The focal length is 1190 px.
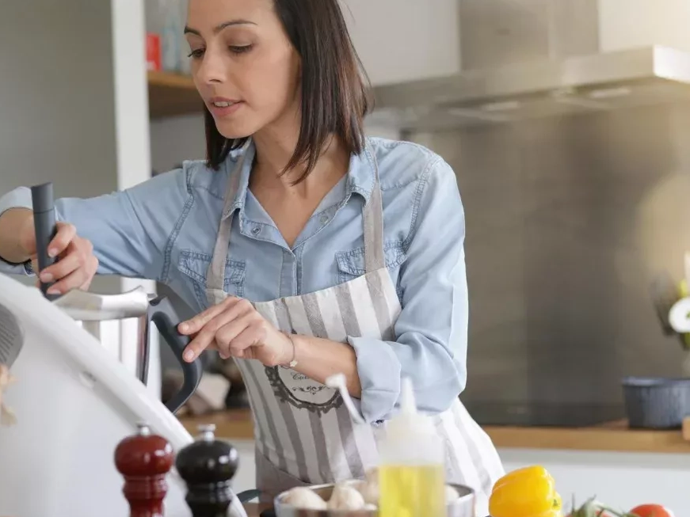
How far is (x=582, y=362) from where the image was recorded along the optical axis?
10.7 ft

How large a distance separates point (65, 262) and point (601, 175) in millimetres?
2255

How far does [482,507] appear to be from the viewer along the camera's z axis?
1565mm

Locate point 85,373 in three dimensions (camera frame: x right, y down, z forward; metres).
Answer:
(-0.22, 0.10, 1.01)

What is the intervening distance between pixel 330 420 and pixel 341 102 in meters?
0.41

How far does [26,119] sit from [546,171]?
1416 millimetres

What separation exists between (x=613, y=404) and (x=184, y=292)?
5.83 feet

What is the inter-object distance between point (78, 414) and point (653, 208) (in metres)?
2.39

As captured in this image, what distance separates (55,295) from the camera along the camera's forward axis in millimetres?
1058

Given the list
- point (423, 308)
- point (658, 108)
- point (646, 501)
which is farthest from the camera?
point (658, 108)

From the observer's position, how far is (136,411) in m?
1.02

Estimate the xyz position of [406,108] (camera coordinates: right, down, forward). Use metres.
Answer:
(0.16, -0.40, 3.19)

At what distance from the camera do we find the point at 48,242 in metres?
1.16

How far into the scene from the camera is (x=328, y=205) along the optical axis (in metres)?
1.58

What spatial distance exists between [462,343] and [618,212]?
1840 mm

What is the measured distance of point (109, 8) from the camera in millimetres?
2938

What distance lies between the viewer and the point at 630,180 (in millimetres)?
3182

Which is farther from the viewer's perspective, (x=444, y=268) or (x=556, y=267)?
(x=556, y=267)

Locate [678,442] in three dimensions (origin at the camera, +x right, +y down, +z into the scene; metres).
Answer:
(0.70, 0.39, 2.54)

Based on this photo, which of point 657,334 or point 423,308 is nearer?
point 423,308

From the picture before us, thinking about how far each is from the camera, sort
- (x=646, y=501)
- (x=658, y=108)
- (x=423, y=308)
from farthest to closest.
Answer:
(x=658, y=108) → (x=646, y=501) → (x=423, y=308)

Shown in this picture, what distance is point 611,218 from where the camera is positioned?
10.6ft

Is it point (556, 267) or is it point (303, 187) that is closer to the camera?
point (303, 187)
